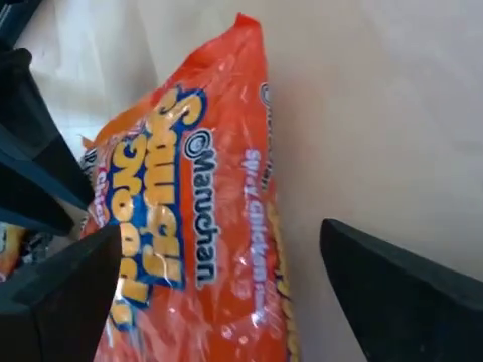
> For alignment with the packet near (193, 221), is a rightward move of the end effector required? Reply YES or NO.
NO
